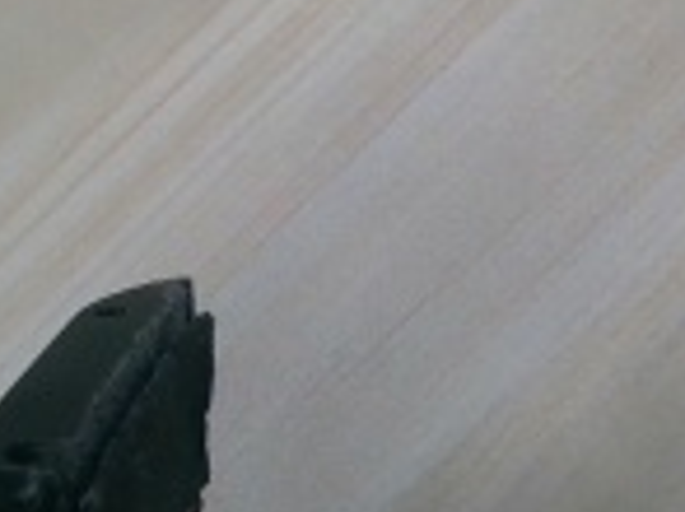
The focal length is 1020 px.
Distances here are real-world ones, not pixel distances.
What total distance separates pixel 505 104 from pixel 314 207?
0.035 m

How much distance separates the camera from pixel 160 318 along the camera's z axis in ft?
0.308

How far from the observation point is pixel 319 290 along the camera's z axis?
15.3 cm

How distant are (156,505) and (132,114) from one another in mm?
97

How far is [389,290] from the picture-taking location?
15.2 centimetres

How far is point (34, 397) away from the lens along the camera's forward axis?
0.263 feet

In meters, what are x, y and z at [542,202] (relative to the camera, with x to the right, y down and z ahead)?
(0.031, -0.008, 0.155)

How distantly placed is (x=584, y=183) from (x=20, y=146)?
0.302ft

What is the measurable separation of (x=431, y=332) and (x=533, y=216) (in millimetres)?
25

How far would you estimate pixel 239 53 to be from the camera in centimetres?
17.5

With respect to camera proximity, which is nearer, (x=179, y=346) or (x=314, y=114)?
(x=179, y=346)

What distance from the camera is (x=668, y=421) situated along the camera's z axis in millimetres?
138

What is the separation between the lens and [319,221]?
0.158 meters

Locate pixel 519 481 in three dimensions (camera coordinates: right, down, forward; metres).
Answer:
(0.024, 0.031, 0.137)

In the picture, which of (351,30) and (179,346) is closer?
(179,346)

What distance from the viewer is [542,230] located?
0.503 feet

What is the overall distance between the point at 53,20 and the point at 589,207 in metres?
0.099

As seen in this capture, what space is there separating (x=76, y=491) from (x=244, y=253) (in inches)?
3.45

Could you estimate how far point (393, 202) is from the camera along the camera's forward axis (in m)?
0.158

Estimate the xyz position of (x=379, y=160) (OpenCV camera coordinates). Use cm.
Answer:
(0.6, -1.5, 16.2)
